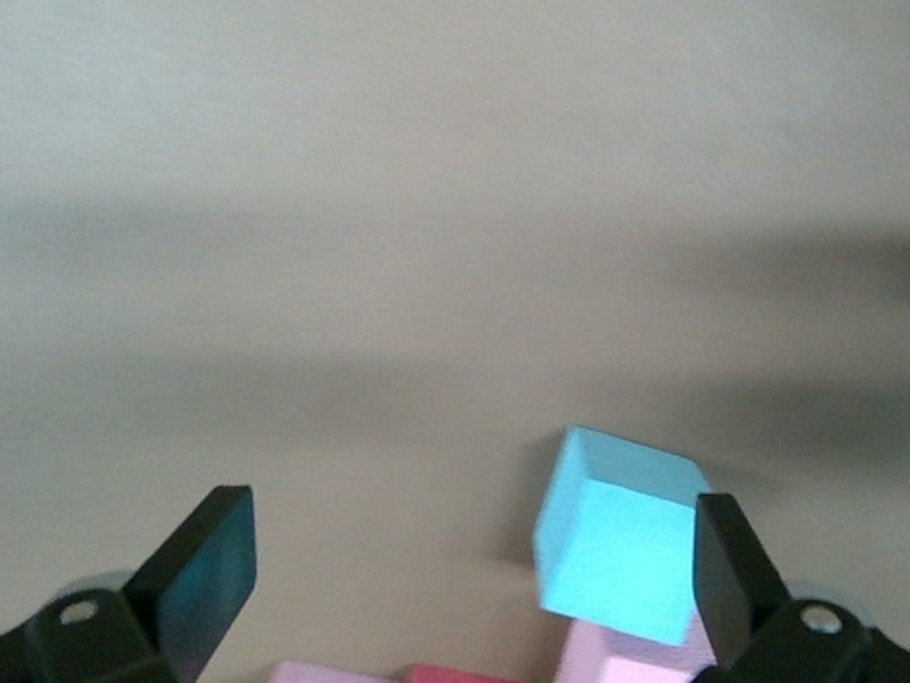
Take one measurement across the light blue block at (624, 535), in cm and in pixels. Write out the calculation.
Actual size: about 7.9 cm
Endpoints: (597, 626), (651, 449)
Apparent size = sqrt((651 - 597)^2 + (626 - 449)^2) = 185 px
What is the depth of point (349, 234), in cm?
33.8
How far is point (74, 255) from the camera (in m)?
0.34
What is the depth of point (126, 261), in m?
0.34
